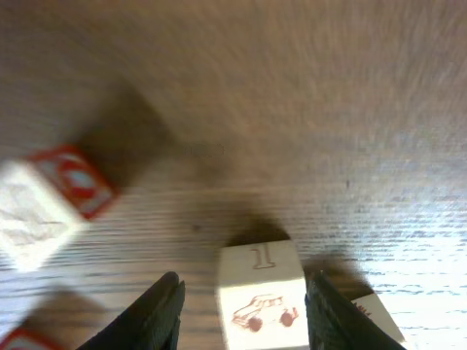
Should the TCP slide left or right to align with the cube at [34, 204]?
Left

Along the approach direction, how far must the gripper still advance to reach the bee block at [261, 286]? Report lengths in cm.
0.5 cm

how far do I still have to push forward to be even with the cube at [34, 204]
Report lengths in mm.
8 mm

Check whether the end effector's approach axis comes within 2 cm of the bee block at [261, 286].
Yes

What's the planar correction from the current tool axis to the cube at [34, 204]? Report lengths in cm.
Left by 6.1 cm, then up by 2.4 cm

